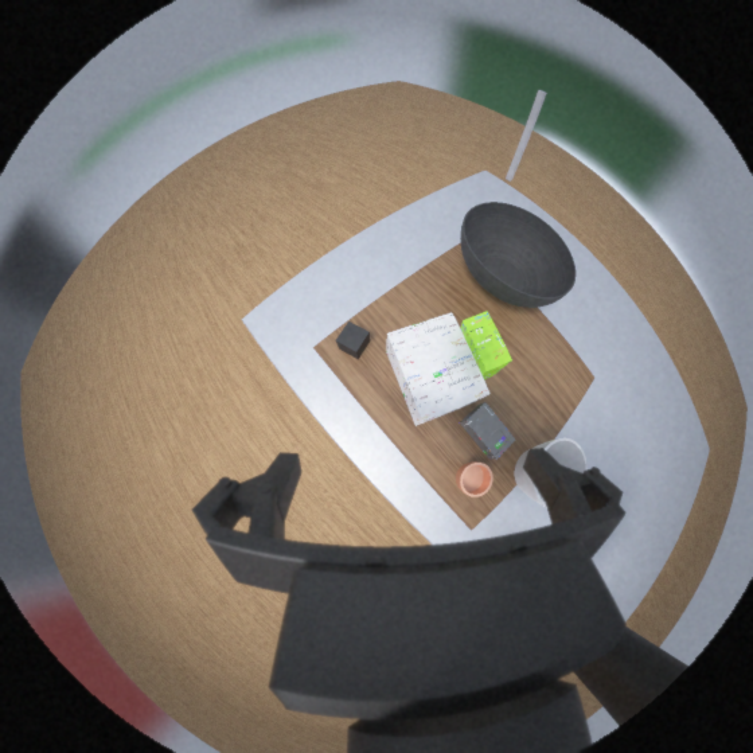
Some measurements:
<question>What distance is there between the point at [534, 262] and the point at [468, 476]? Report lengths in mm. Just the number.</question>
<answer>382</answer>
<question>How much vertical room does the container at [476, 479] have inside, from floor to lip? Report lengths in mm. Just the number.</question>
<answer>23</answer>
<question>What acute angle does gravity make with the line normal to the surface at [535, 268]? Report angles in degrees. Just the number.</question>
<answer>43</answer>
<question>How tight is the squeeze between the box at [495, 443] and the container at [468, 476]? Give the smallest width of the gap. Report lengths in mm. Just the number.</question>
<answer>14</answer>
